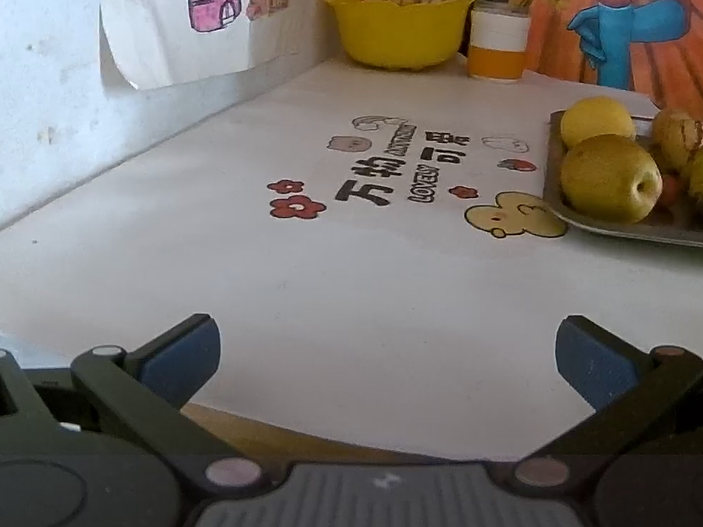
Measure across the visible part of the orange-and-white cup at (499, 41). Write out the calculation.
Real span ≈ 7.7 cm
Edges: (468, 38), (526, 45)
Span in the image = √((526 - 468)² + (45 - 38)²) = 58 px
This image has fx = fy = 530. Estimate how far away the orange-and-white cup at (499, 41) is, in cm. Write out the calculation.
Distance from the camera = focal length · real span / span in the image = 530 · 7.7 / 58 = 70.4 cm
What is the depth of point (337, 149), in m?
0.378
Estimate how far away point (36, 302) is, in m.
0.171
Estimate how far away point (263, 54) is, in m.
0.495
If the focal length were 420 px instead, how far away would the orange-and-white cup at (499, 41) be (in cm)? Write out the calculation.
Distance from the camera = focal length · real span / span in the image = 420 · 7.7 / 58 = 55.8 cm
